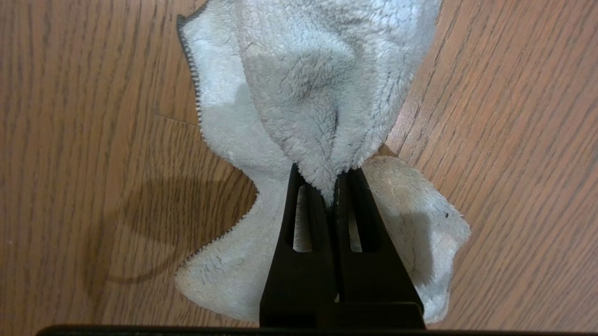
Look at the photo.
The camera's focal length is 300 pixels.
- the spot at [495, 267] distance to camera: 22 centimetres
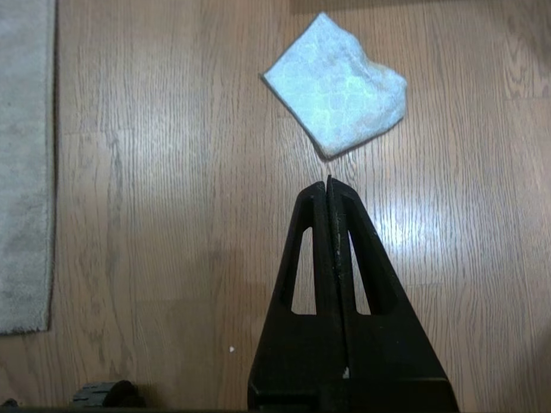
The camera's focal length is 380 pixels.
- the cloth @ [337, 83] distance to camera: 63 centimetres
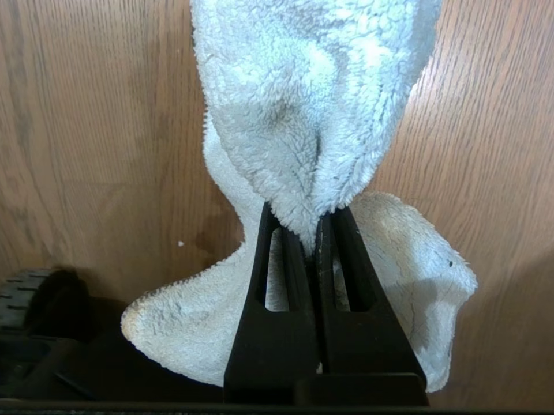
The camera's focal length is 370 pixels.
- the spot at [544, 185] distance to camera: 48 centimetres
